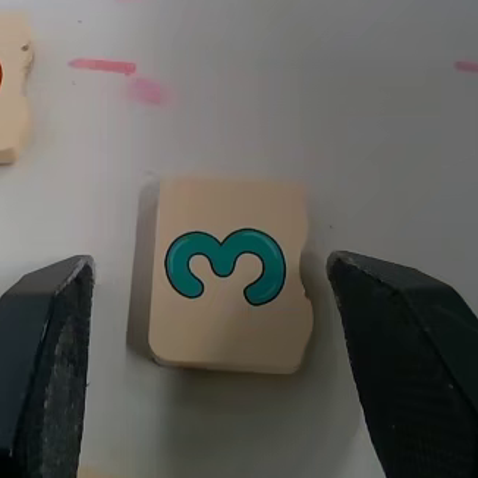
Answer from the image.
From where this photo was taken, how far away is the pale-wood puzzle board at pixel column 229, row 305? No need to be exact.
About 10 cm from the camera.
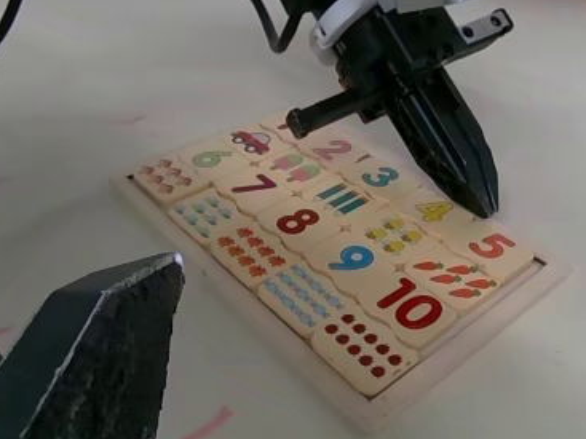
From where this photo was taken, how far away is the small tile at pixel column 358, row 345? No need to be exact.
About 25 cm from the camera.
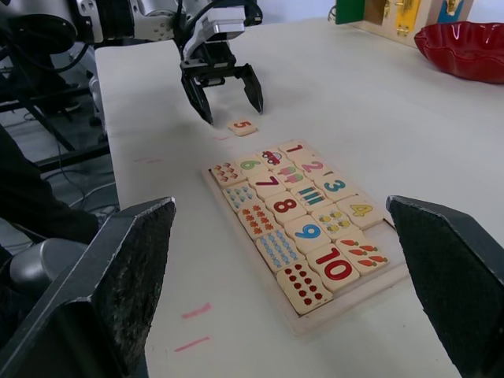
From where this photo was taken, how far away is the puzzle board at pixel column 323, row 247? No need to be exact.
About 24 cm from the camera.
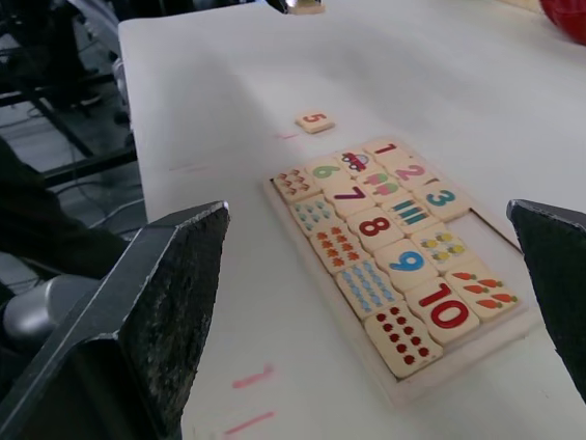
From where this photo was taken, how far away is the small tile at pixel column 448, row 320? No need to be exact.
About 22 cm from the camera.
